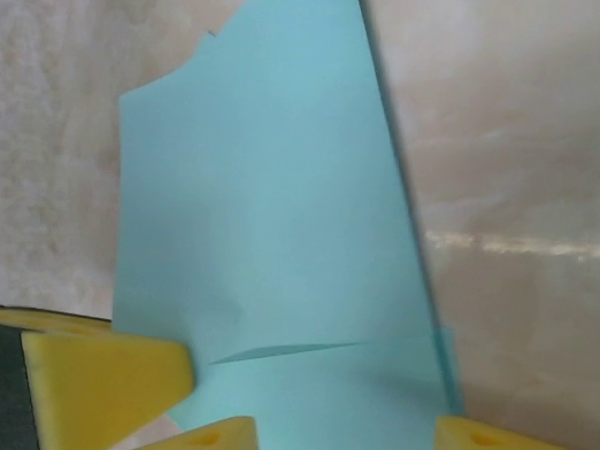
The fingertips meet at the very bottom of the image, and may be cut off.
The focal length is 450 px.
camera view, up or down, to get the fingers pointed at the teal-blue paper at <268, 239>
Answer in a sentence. Go up to aim at the teal-blue paper at <268, 239>.
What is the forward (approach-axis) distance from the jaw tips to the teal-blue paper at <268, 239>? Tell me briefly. Something like 5.5 cm.
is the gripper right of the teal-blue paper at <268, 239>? yes
